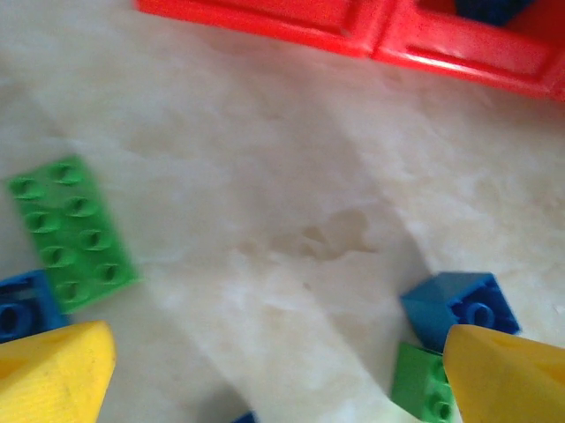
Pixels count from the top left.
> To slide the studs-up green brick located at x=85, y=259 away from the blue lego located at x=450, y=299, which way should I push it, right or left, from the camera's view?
Left.
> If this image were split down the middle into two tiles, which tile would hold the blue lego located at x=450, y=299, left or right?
Right.
